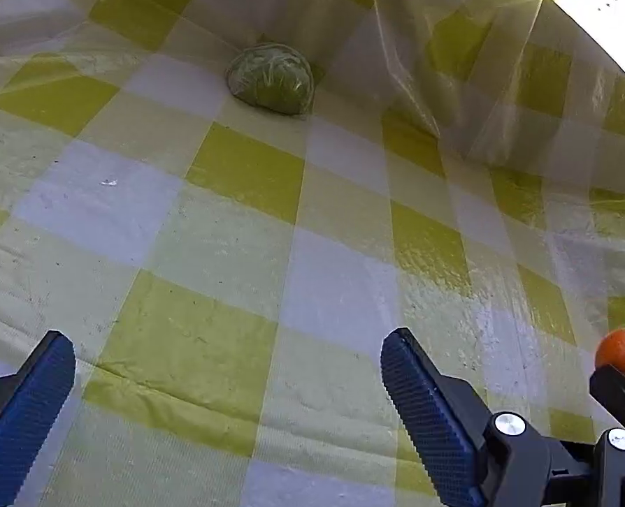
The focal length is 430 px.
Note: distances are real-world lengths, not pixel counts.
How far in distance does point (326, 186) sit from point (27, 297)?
165 mm

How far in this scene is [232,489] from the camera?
4.71 inches

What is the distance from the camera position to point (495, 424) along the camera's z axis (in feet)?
0.252

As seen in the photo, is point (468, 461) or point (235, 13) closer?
point (468, 461)

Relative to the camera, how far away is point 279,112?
10.55 inches

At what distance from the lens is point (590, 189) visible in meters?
0.356

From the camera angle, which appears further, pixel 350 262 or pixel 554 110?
pixel 554 110

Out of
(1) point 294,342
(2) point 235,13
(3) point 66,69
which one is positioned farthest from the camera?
(2) point 235,13

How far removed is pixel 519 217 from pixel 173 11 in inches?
12.47

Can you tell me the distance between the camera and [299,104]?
26.4 cm

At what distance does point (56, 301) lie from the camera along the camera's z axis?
12.8 cm

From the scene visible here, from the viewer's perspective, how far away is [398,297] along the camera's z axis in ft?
0.686

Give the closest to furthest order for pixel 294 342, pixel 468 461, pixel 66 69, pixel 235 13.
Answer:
pixel 468 461 < pixel 294 342 < pixel 66 69 < pixel 235 13

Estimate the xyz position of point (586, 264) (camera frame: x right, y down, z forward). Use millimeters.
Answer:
(243, 14, 324)

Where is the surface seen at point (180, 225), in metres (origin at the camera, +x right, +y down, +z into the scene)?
(-0.055, -0.011, 0.175)

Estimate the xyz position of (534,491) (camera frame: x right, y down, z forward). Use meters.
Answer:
(0.040, 0.041, 0.059)

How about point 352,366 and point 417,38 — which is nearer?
point 352,366

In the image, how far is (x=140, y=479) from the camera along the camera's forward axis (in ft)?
0.355

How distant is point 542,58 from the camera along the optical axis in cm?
29.5

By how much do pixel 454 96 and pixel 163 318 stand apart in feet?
0.928

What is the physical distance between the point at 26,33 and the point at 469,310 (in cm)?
30.6

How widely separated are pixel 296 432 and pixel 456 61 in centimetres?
28.3

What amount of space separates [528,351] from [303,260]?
6.07 inches
